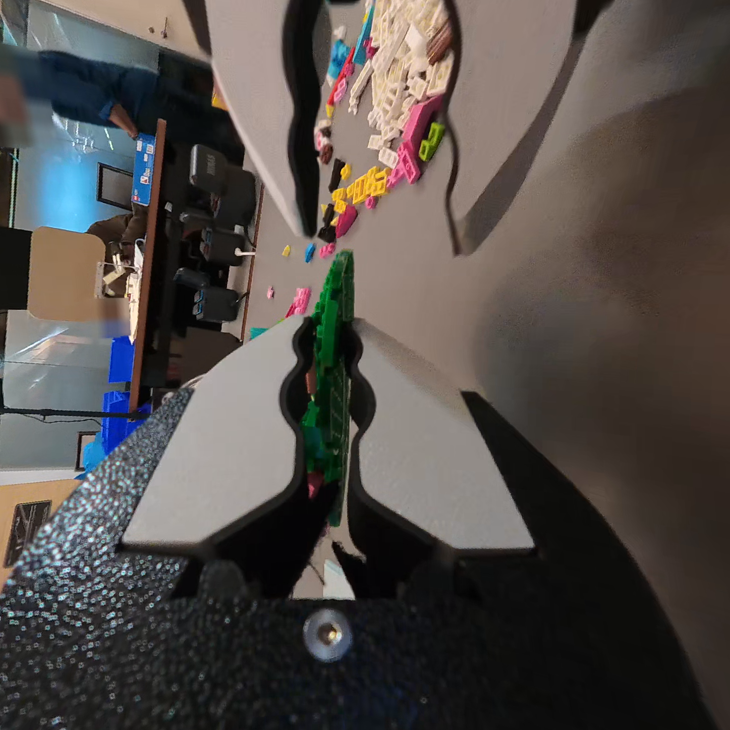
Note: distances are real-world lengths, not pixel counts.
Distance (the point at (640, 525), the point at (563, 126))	13.0 cm.
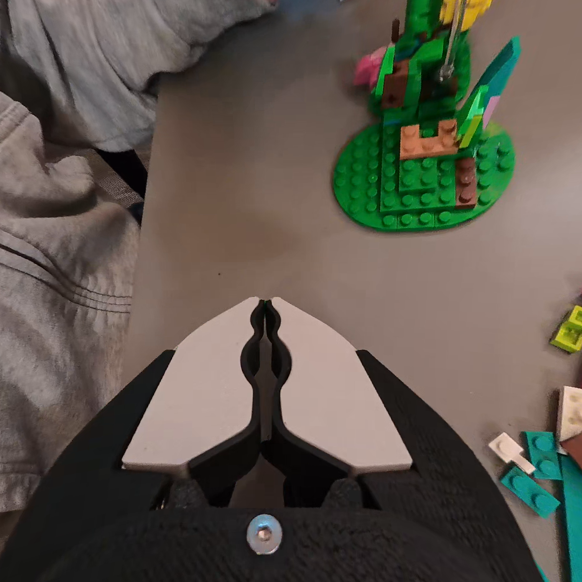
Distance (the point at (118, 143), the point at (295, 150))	21.2 cm.
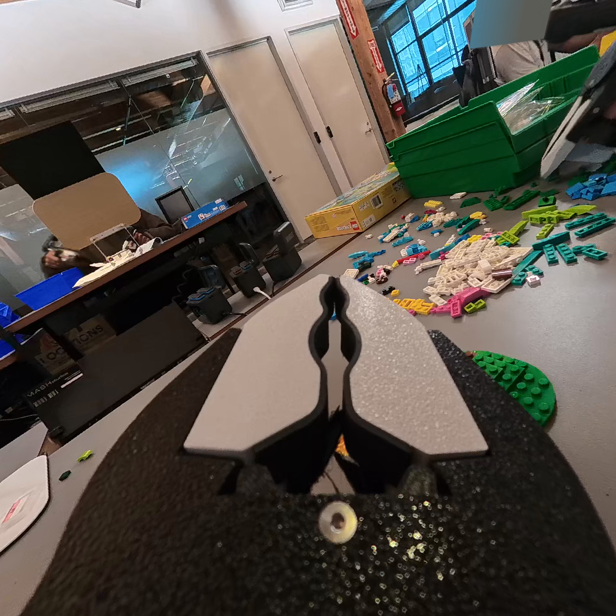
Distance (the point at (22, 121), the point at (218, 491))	440.0 cm.
